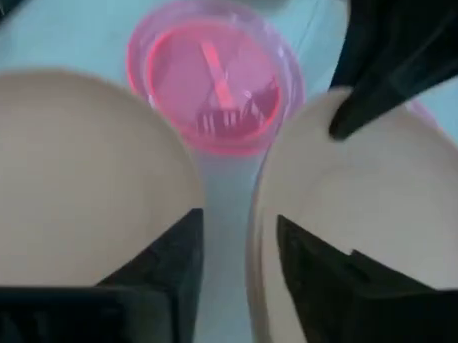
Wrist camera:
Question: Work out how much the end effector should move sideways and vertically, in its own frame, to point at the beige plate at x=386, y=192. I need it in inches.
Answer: To center the beige plate at x=386, y=192 on the tool axis, the gripper moves 3.5 in right and 0.8 in down.

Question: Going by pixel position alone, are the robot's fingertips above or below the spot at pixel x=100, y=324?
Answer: In the image, the robot's fingertips are above the spot at pixel x=100, y=324.

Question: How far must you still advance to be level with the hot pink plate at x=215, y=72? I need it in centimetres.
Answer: In the pointing direction, the distance still to close between the jaws and the hot pink plate at x=215, y=72 is 19.7 cm.

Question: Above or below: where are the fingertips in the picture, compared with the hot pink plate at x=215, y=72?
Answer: The fingertips appear below the hot pink plate at x=215, y=72 in the picture.

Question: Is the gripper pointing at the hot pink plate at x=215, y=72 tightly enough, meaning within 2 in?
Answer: yes

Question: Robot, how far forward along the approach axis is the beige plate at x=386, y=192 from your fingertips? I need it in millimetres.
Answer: Along the gripper's pointing direction, the beige plate at x=386, y=192 lies ahead of the fingertips by 66 mm.

